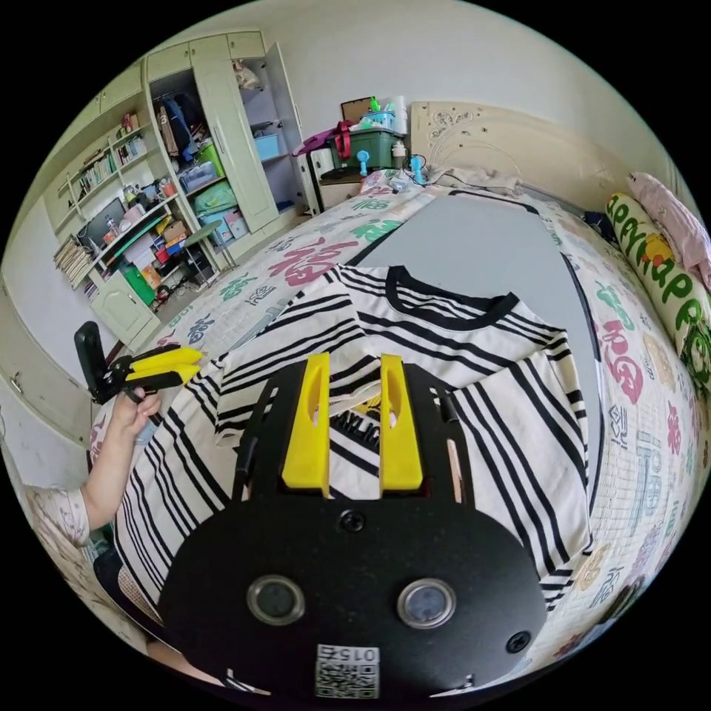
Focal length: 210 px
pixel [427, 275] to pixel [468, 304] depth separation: 75 millimetres
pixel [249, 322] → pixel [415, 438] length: 503 millimetres
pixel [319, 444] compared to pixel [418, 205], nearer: pixel [319, 444]
